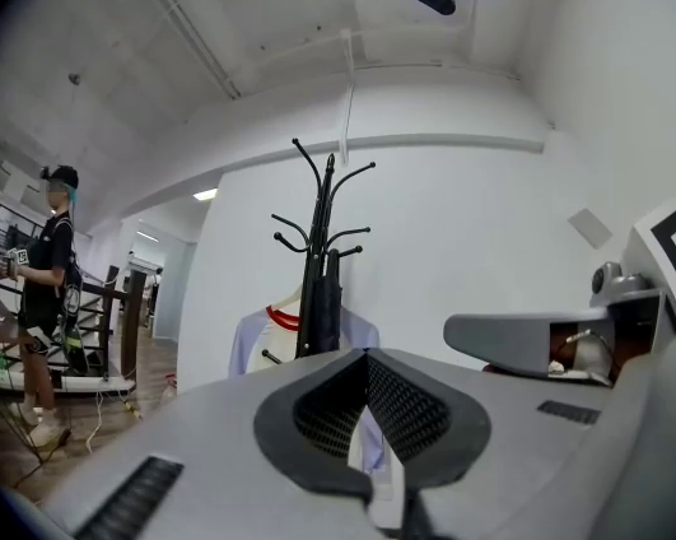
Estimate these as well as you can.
camera to the spot at <206, 247> distance pls
Round it. -> 126 cm
What is the depth value of the spot at <369, 219>? Round it. -> 94 cm
Locate any shirt with one point. Answer "None" if you can't see it. -> <251, 338>
Locate a coat stand and estimate the distance from the camera (cm). Answer "None" if you can't see it. -> <327, 199>, 63 cm
